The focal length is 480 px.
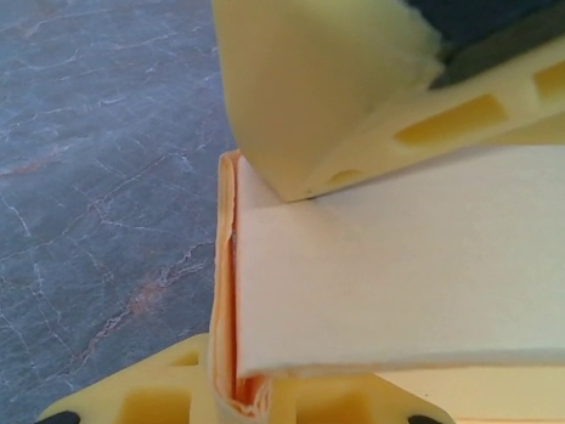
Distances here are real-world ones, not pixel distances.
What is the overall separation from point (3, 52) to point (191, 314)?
0.248m

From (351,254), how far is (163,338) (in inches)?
4.44

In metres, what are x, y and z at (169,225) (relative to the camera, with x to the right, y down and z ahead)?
(-0.048, 0.006, 0.201)

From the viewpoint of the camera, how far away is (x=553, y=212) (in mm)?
73

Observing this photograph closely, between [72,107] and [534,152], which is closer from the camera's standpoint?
[534,152]

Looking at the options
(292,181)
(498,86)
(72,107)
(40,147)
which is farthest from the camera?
(72,107)

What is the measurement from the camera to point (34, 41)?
0.313 metres

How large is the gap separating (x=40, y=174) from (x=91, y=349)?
0.331 ft

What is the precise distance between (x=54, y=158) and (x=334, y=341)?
20.6cm

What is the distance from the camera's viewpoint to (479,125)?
0.050 metres

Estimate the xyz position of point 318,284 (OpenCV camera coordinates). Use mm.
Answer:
(5, 10, 66)

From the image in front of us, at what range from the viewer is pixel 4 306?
163mm

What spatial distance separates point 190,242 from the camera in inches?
7.67

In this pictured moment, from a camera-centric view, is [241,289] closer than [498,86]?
No

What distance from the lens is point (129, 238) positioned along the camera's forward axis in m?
0.192

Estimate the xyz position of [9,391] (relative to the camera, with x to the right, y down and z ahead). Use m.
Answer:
(-0.084, 0.056, 0.143)

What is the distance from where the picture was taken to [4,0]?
1.196 feet

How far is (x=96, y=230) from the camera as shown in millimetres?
194

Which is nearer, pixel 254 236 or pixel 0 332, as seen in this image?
pixel 254 236

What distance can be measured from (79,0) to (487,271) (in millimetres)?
407

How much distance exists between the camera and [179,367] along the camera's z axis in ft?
0.252

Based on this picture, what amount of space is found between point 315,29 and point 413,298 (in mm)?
39

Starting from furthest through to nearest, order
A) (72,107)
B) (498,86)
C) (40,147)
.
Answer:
(72,107), (40,147), (498,86)
